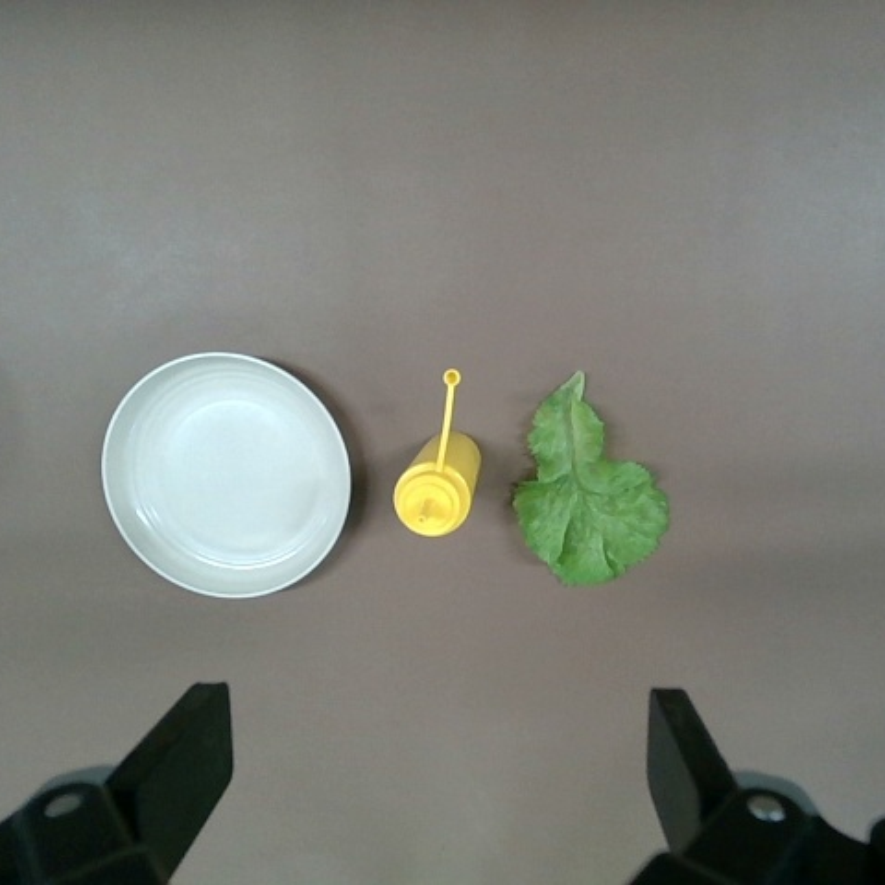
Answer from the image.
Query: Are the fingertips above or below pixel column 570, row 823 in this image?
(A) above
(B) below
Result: (A) above
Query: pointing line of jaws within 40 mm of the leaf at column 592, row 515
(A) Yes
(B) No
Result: (B) No
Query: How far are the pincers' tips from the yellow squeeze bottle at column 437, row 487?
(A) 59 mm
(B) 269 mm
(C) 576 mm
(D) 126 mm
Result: (B) 269 mm
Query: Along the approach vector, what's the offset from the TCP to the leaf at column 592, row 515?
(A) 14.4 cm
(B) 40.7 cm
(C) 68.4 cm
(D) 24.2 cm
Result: (B) 40.7 cm
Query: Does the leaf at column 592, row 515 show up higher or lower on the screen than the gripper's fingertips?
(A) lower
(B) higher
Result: (B) higher
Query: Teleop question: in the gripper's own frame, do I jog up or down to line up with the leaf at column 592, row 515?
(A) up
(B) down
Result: (B) down
